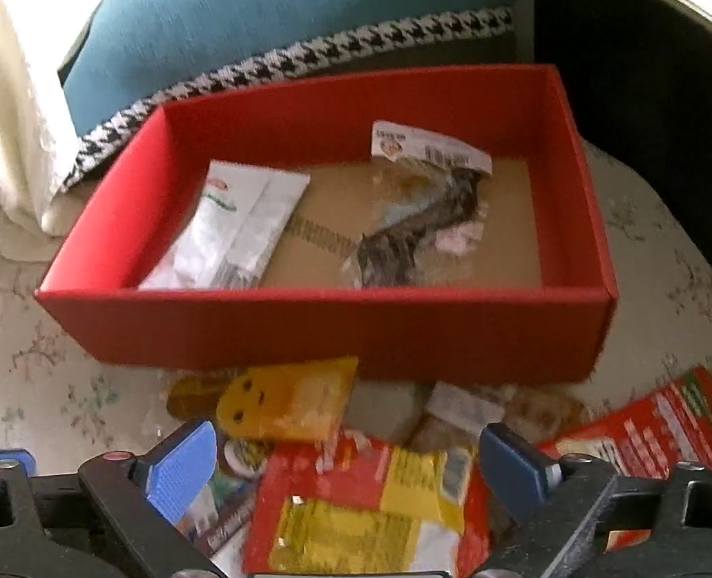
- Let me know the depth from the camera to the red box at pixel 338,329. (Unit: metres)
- That's 0.22 metres.
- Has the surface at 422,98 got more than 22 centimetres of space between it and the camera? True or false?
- true
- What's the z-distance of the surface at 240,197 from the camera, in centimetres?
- The camera is 33 centimetres from the surface at 240,197.
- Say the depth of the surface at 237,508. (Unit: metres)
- Somewhere near 0.22 metres.
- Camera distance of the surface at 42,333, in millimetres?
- About 322 millimetres from the camera.
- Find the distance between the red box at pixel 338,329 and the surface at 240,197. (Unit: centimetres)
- About 15 centimetres.
